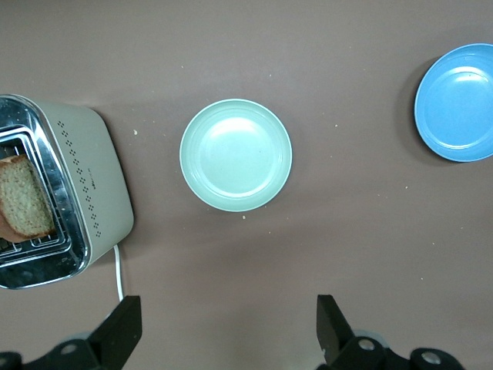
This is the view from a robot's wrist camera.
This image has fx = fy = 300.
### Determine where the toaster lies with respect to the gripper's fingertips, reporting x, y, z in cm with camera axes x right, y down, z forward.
(-23.5, -12.8, 22.9)

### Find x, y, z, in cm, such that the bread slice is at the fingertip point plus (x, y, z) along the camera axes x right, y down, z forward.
(-26.7, -2.6, 20.4)

